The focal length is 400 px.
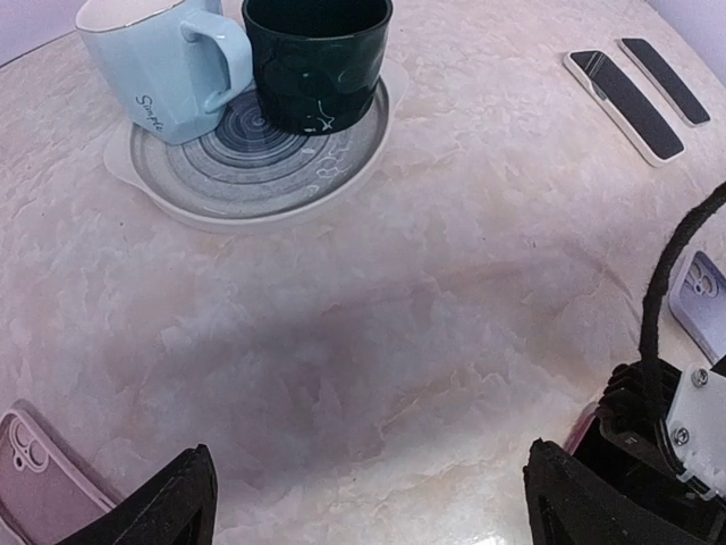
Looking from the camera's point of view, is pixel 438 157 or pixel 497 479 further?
pixel 438 157

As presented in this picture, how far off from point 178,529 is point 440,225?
0.22m

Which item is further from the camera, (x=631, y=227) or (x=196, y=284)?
(x=631, y=227)

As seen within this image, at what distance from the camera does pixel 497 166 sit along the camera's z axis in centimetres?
27.8

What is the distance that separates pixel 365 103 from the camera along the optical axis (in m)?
0.26

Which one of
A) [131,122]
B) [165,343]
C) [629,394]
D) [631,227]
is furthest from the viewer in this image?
[631,227]

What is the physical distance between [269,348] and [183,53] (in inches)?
6.63

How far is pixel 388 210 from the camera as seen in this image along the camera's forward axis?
0.26 metres

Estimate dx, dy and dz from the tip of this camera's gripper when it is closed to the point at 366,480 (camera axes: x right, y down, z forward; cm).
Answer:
(0.0, 5.9, 9.9)

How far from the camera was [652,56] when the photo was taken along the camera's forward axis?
0.38 m

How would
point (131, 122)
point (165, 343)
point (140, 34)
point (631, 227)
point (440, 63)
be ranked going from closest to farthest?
point (140, 34)
point (165, 343)
point (131, 122)
point (631, 227)
point (440, 63)

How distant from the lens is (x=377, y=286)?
0.23 metres

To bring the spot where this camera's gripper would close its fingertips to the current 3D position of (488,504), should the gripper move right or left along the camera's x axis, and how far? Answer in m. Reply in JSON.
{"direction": "right", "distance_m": 0.068}

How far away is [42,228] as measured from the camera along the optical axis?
23.1 cm

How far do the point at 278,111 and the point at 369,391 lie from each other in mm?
180

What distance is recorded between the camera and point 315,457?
0.20m

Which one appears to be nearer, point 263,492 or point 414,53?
point 263,492

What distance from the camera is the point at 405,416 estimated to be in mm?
208

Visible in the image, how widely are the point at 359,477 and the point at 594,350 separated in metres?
0.17

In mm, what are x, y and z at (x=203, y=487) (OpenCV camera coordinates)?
(-41, 55, 88)

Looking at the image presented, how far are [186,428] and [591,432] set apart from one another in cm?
23.5

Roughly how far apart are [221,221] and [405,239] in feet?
0.36

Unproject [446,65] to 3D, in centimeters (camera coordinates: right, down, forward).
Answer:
(7.3, -18.5, 31.9)

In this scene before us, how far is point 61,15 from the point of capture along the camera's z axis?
0.32 m

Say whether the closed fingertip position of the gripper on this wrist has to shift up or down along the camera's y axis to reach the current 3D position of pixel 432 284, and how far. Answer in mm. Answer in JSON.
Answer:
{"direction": "up", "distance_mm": 44}

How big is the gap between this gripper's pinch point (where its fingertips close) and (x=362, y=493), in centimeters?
11.6

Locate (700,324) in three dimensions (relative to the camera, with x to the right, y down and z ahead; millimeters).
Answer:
(272, 41, 243)
